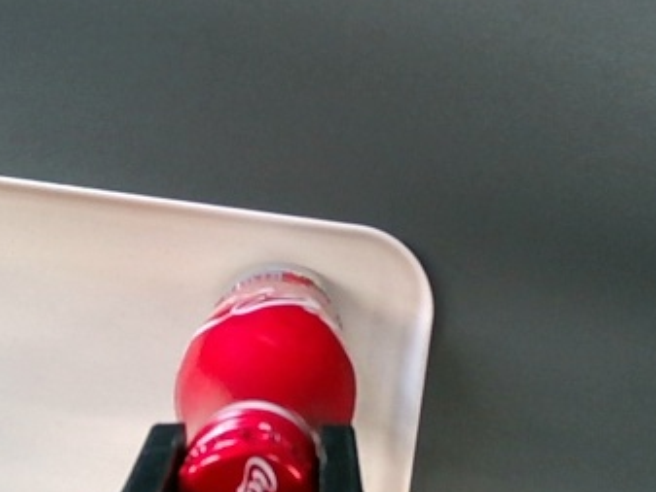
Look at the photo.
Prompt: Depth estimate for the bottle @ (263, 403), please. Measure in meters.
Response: Around 0.149 meters

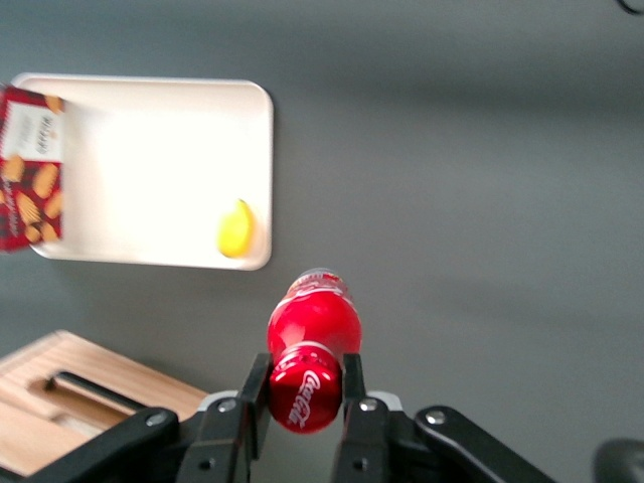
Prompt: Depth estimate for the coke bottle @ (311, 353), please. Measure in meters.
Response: Around 0.136 meters

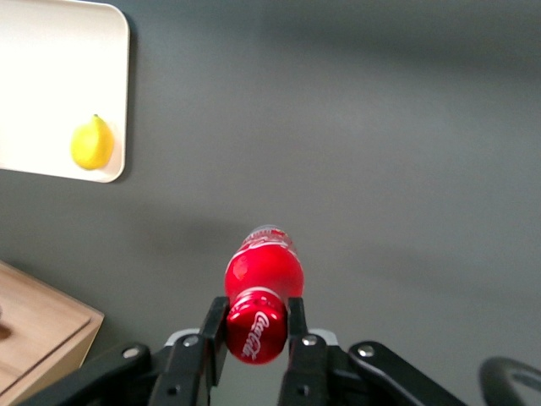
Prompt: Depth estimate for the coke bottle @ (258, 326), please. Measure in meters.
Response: Around 0.131 meters

